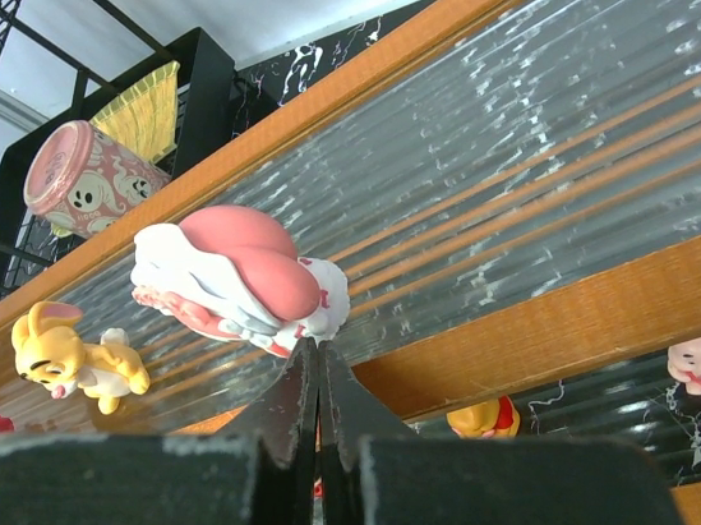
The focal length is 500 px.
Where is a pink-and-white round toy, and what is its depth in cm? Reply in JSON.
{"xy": [239, 275], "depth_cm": 12.5}
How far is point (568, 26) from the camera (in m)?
0.158
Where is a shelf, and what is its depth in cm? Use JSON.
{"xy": [510, 312], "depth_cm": 12.6}
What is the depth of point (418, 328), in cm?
15.1
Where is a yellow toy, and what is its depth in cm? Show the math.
Location: (77, 353)
Endpoints: (12, 327), (144, 391)
Apparent size = √((144 − 12)² + (391 − 327)²) = 147 px
Real size ≈ 5.5 cm
Distance = focal length × real size / apparent size = 500 × 5.5 / 147 = 18.7 cm
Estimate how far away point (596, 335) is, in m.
0.114
